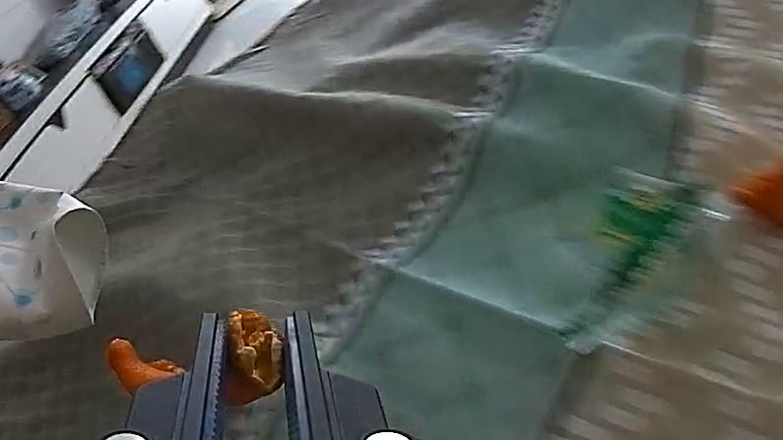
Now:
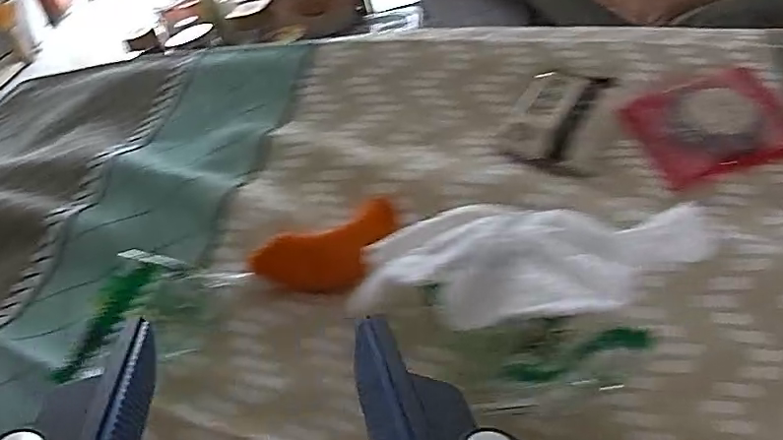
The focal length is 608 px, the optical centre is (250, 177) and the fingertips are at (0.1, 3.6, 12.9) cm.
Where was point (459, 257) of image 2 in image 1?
out of view
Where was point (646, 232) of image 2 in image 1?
out of view
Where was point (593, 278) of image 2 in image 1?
out of view
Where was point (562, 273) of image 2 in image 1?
out of view
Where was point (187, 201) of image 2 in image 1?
[632, 113]
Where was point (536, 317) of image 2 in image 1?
out of view
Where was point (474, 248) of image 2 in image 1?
out of view
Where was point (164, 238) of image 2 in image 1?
[609, 156]
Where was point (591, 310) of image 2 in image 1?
out of view
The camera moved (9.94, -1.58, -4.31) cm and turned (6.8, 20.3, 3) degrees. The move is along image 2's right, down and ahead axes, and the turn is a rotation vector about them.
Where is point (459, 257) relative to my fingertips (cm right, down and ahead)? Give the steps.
Same point in image 1: out of view, so can't triangulate
Estimated depth: about 15.4 cm
Right of the camera: about 5.6 cm
Down from the camera: about 2.1 cm
From the fingertips = (right, down, depth) - fingertips = (5.6, 2.1, 15.4) - (0.1, 3.6, 12.9) = (5.5, -1.5, 2.5) cm
Is that point where the fingertips would close? no
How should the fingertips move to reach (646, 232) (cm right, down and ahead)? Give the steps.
Same point in image 1: out of view, so can't triangulate
Estimated depth: about 13.8 cm
Right of the camera: about 10.7 cm
Down from the camera: about 1.5 cm
From the fingertips = (right, down, depth) - fingertips = (10.7, 1.5, 13.8) - (0.1, 3.6, 12.9) = (10.6, -2.1, 0.9) cm
Is that point where the fingertips would close? no
